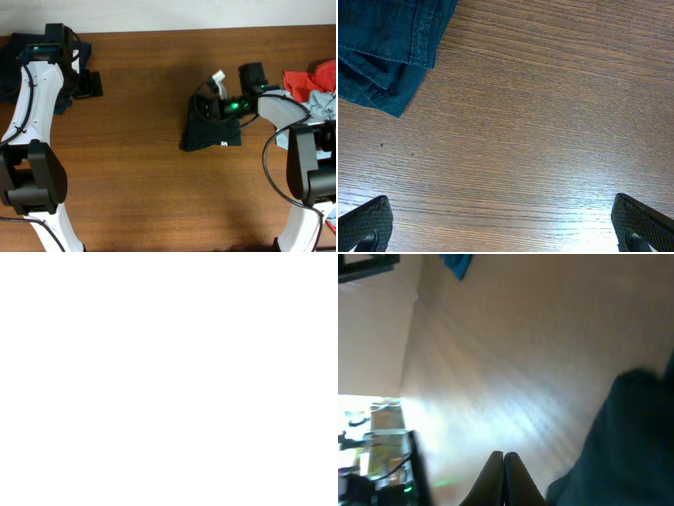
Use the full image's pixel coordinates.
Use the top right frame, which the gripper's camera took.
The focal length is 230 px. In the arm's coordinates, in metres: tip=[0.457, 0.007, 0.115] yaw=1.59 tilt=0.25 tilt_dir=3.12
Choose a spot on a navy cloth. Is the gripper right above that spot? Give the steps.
Navy cloth: pixel (362, 48)
Spot straight below the gripper: (501, 136)
Offset right in the picture ≈ -0.100 m
Offset up in the picture ≈ 0.073 m
Picture right, in the arm's axes = (cos(yaw), sin(yaw)) = (cos(1.59), sin(1.59)) = (-0.019, 1.000)
Picture up, in the arm's axes = (-sin(yaw), cos(yaw)) = (-1.000, -0.019)
Move = offset right * picture right + offset up * picture up = -0.100 * (-0.019, 1.000) + 0.073 * (-1.000, -0.019) = (-0.071, -0.101) m
New position = tip + move = (0.457, 0.007) + (-0.071, -0.101) = (0.386, -0.094) m
Length of the move = sqrt((-0.071)^2 + (-0.101)^2) = 0.123 m
Lined up (within 0.02 m)? 0.123 >= 0.02, so no
